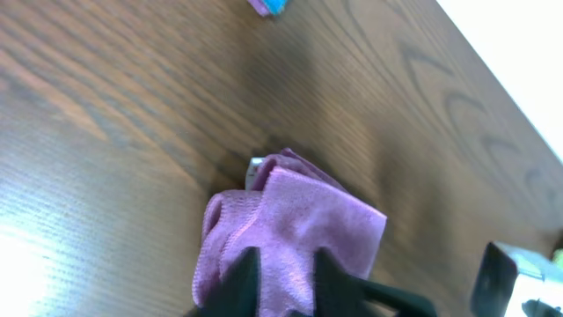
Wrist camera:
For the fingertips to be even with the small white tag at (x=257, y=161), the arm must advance 145 mm.
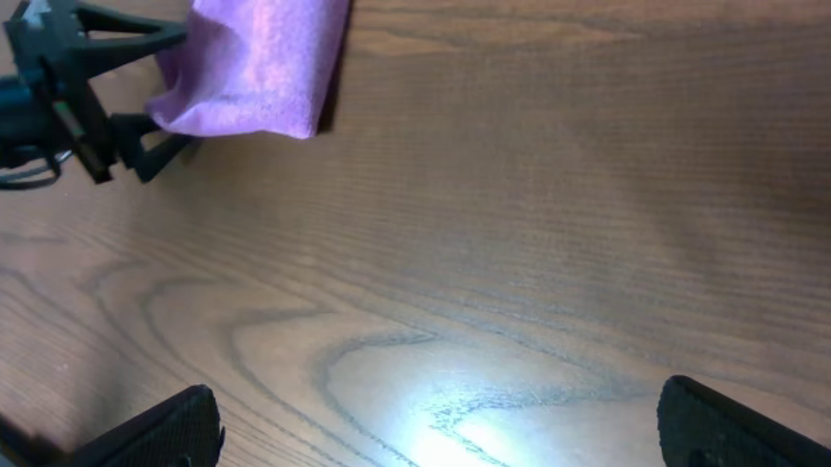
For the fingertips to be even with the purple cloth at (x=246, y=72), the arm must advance 295 mm.
